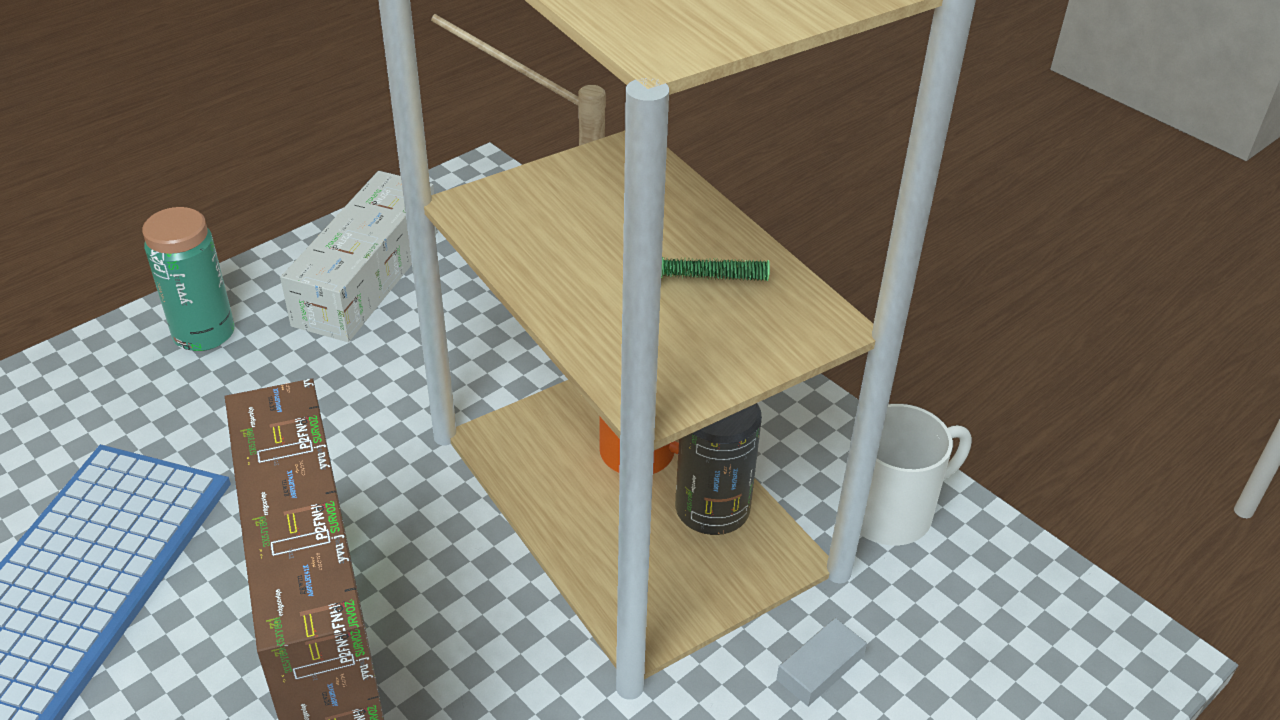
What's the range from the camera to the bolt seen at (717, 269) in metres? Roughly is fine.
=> The bolt seen at (717, 269) sits about 0.93 meters away.
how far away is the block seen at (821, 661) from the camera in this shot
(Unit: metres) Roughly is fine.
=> Somewhere near 0.99 meters.
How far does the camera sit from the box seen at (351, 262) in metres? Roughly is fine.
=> About 1.27 meters.
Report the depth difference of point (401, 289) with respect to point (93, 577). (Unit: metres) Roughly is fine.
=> About 0.30 meters further away.
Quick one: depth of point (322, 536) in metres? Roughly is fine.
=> Roughly 0.73 meters.
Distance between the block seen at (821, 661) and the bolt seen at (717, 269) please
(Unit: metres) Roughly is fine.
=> It's about 0.32 meters.
